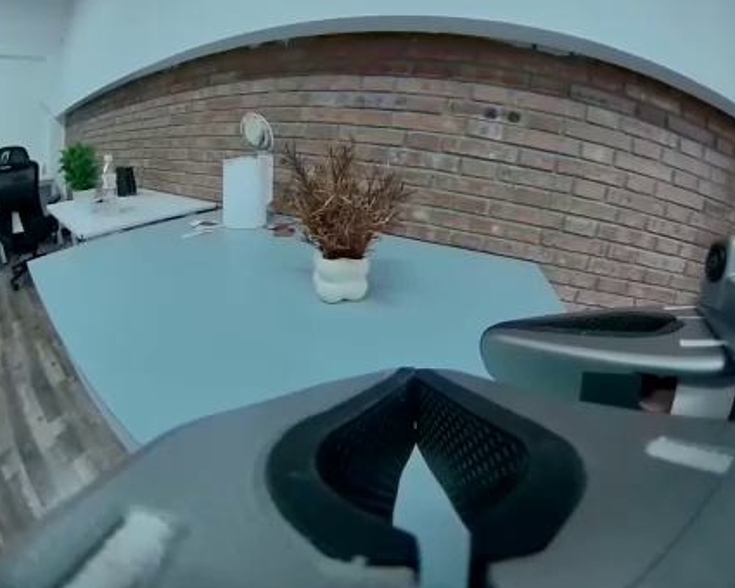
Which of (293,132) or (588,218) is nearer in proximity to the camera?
(588,218)

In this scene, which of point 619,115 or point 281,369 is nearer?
point 281,369

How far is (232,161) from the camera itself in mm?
680

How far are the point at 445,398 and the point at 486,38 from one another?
91.7 centimetres

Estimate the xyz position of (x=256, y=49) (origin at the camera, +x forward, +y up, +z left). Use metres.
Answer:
(0.730, 0.921, 0.480)

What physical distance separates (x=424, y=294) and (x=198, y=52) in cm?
131.7

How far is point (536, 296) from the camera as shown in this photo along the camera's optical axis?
0.508 meters

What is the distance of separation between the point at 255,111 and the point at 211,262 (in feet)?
2.297

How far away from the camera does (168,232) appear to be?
68.2 cm

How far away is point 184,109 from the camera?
0.963 m

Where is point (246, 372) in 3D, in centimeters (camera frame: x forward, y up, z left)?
(30.4, -9.5, 14.3)

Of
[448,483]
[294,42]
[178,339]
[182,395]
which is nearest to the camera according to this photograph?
[448,483]

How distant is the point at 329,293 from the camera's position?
1.449 feet

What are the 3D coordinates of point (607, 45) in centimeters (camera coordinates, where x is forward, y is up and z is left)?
(29.2, 59.7, -58.3)

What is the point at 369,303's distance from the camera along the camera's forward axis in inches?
18.12

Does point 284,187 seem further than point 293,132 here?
Yes

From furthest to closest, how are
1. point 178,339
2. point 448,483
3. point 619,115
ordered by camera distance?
point 619,115, point 178,339, point 448,483

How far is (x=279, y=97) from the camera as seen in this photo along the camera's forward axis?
0.785 m

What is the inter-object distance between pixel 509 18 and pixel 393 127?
0.457 metres

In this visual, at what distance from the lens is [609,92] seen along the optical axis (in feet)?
1.355

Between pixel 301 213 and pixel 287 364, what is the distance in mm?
218

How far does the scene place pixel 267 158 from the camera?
75.1cm

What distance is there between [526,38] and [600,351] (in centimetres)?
84.0
